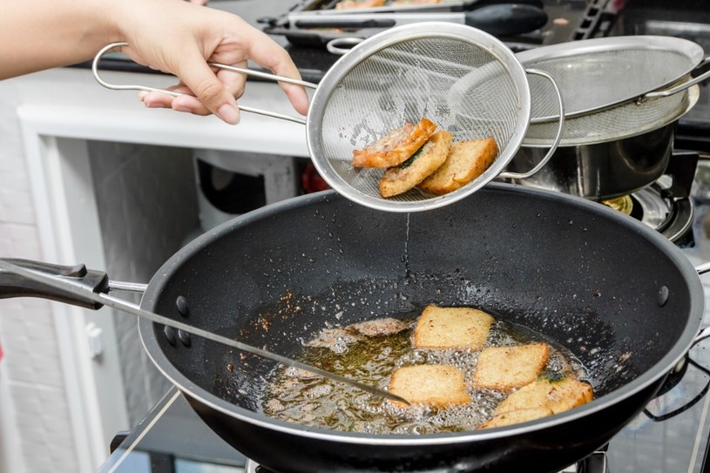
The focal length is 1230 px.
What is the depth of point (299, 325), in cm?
99.5
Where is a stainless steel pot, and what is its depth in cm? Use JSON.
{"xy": [604, 153], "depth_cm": 101.6}
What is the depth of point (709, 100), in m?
1.216
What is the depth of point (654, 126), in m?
1.021
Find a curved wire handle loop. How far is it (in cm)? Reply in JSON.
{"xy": [217, 65], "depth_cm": 97.3}
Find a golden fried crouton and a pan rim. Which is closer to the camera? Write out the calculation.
Golden fried crouton: pixel (548, 395), depth ≈ 85.3 cm
Pan rim: pixel (426, 439), depth ≈ 70.0 cm
Compare the depths: 70.0 < 85.3
Closer: pan rim
